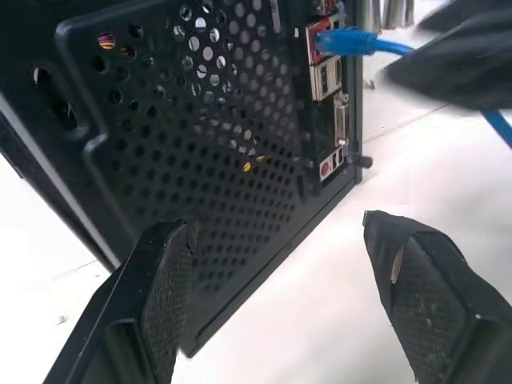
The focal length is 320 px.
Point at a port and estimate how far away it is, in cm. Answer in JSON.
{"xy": [324, 74], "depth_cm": 18.6}
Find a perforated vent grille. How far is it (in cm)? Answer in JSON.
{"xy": [193, 92], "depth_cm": 12.5}
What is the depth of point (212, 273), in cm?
16.5
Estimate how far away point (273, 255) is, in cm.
20.4
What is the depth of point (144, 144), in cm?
11.6
